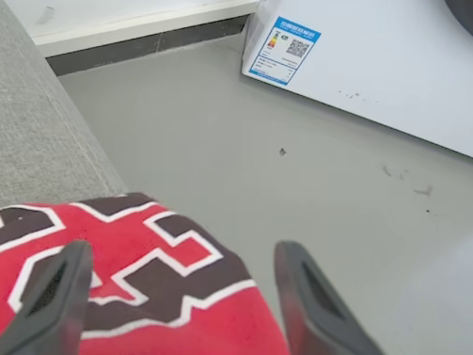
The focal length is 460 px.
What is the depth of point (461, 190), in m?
0.982
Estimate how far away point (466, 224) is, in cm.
92.4
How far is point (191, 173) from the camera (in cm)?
74.2
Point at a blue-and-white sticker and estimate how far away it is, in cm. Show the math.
Position in the image: (286, 50)
Endpoints: (266, 81), (299, 24)
Size in pixels = sqrt((299 - 266)^2 + (81 - 24)^2) = 66 px
Actual size ≈ 12.3 cm
Depth = focal length * actual size / size in pixels = 460 * 12.3 / 66 = 85.7 cm
